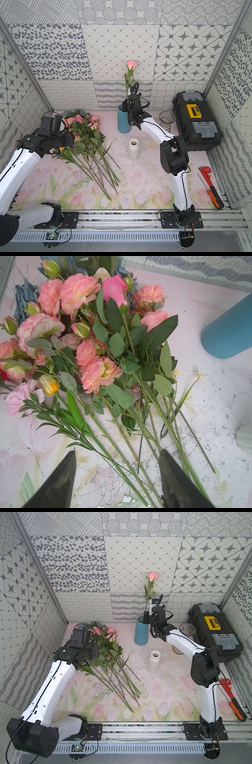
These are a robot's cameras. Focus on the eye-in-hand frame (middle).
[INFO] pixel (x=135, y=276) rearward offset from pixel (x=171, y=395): 0.113 metres.
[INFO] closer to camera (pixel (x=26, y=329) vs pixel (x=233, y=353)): Pixel (x=26, y=329).
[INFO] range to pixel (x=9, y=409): 0.234 metres.
